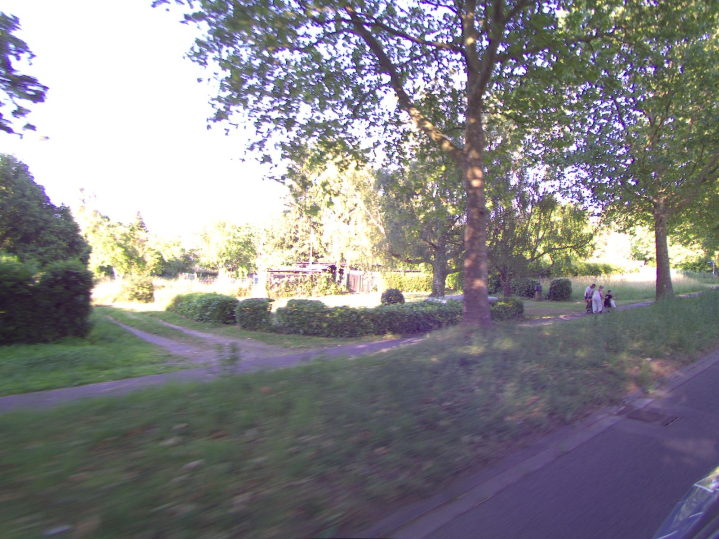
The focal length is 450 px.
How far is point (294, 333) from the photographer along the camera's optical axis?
15684mm

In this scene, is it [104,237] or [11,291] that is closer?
[11,291]

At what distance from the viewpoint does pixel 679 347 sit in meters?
7.60

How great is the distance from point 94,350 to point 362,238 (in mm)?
15303

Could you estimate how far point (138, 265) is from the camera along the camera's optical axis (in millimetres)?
30180

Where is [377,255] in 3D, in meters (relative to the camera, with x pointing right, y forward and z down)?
(1.04, 26.71, -0.80)

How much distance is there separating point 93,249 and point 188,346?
20110 mm

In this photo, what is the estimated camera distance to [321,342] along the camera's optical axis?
14302 mm

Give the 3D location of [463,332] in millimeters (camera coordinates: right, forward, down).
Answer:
(2017, 8754, 1172)

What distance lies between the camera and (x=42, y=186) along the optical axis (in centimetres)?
3762

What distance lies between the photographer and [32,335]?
1295 cm

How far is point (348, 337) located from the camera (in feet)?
49.6

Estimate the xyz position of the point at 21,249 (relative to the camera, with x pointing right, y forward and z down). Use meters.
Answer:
(-27.70, 35.99, -1.59)

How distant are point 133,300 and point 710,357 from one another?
2465 centimetres

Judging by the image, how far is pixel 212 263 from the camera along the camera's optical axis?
43.1 m

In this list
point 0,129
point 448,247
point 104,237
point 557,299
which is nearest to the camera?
point 0,129

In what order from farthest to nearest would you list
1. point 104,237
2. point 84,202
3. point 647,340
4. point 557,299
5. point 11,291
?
1. point 84,202
2. point 557,299
3. point 104,237
4. point 11,291
5. point 647,340

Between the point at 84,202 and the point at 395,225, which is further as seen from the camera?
the point at 84,202

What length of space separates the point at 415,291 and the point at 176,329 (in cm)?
2402

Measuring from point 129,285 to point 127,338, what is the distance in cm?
1113

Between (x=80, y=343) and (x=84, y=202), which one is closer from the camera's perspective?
(x=80, y=343)

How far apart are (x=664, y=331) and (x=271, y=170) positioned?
8.61m

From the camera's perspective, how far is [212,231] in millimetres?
44111
